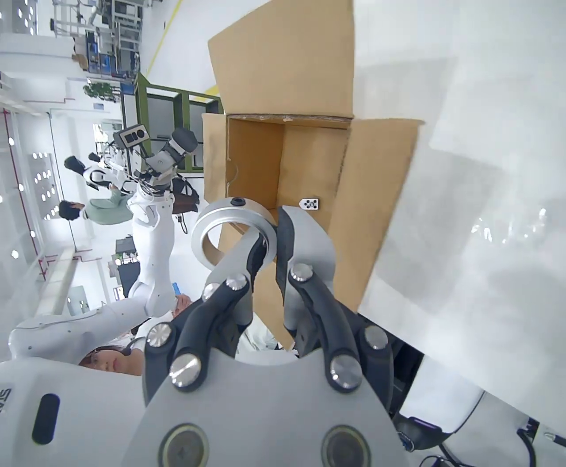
What depth would a depth sensor at the camera report for the point at (462, 113)?
[A] 175 mm [B] 249 mm
-> [B] 249 mm
depth from camera for the point at (157, 287)
[A] 304 mm [B] 619 mm [C] 1262 mm
-> [B] 619 mm
Is the point at (66, 193) nearer the camera than the point at (235, 41), or is it the reverse?
[A] the point at (66, 193) [B] the point at (235, 41)
-> [B] the point at (235, 41)
Which of the two, the point at (328, 188) or the point at (277, 98), is further from the camera?
[A] the point at (277, 98) [B] the point at (328, 188)
-> [B] the point at (328, 188)
Estimate the camera's range to the point at (305, 301).
[A] 52 mm [B] 117 mm [C] 78 mm [D] 34 mm
-> [C] 78 mm
How far does the point at (66, 193) sit from the point at (235, 41)?
[A] 11927 mm [B] 7132 mm [C] 4265 mm [D] 19943 mm
-> [B] 7132 mm
